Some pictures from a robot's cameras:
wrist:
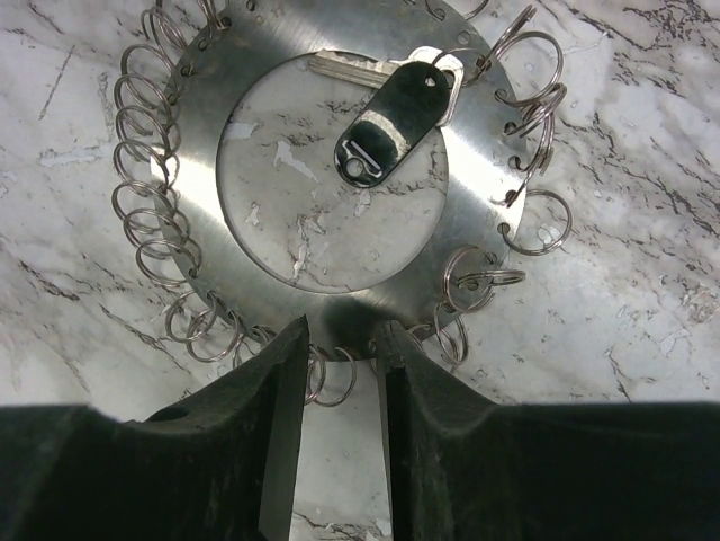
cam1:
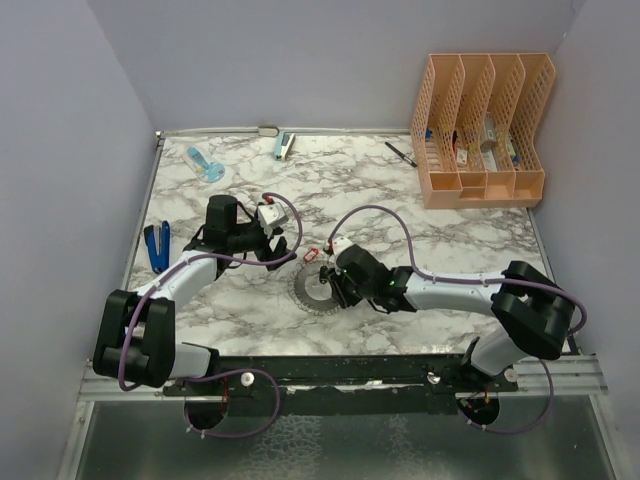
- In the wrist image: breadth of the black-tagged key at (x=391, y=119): 22 millimetres.
